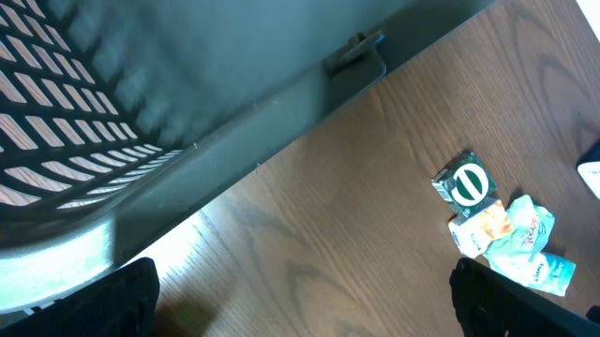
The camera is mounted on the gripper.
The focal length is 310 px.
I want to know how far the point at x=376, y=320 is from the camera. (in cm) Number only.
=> 41.2
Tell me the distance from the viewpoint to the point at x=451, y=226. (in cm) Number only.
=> 41.6
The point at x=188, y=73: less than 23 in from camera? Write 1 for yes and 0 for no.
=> 1
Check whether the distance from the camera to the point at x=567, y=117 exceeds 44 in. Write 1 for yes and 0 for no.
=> 0
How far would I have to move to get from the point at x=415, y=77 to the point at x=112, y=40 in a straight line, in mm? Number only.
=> 359
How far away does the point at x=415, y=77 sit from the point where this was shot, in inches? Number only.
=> 15.9
